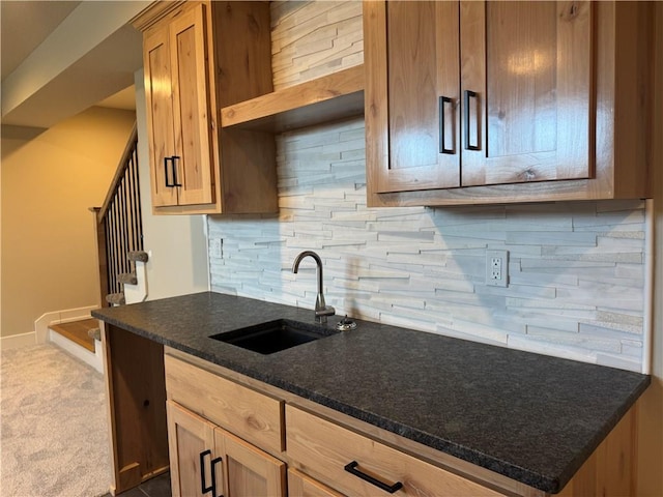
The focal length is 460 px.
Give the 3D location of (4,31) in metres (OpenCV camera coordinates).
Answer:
(-2.39, -1.58, 3.38)

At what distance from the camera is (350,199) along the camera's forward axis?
1.87 m

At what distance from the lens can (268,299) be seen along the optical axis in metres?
2.32

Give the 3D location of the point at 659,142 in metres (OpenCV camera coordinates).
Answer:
(0.81, -0.26, 1.14)

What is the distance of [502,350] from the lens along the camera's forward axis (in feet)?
4.68

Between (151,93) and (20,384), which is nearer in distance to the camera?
(151,93)

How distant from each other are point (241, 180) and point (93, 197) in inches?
166

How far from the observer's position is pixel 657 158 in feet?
3.76

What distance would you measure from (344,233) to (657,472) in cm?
125

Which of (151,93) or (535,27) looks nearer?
(535,27)

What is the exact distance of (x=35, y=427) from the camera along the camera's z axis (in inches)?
119

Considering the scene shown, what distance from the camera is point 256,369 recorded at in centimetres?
133

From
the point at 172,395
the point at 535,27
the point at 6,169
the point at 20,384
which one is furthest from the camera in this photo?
the point at 6,169

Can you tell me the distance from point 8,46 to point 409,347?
4013 mm

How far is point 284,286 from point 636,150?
155 cm

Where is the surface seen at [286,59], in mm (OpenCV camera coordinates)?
(-206, -864, 2115)

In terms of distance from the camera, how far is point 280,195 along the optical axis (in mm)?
2223

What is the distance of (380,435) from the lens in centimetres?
103

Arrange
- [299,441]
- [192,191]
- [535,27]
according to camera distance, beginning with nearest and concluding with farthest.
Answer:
[535,27]
[299,441]
[192,191]

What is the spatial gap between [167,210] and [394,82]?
58.0 inches

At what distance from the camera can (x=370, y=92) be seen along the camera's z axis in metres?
1.38

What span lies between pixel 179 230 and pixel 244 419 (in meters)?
1.80
